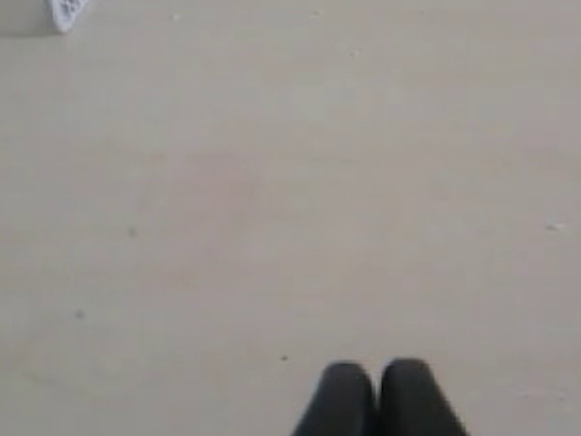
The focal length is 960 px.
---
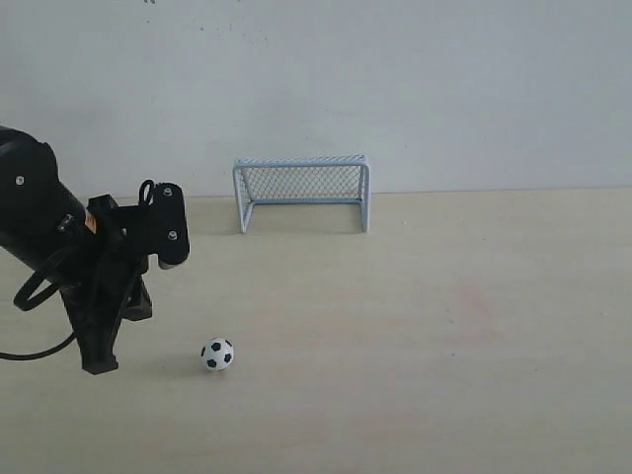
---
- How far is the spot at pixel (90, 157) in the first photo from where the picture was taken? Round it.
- Approx. 48 cm
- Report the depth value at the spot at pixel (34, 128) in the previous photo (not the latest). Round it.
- Approx. 51 cm
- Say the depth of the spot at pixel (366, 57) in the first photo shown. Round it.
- Approx. 55 cm
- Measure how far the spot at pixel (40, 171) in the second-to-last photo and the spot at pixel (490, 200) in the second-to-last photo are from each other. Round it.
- Approx. 21 cm
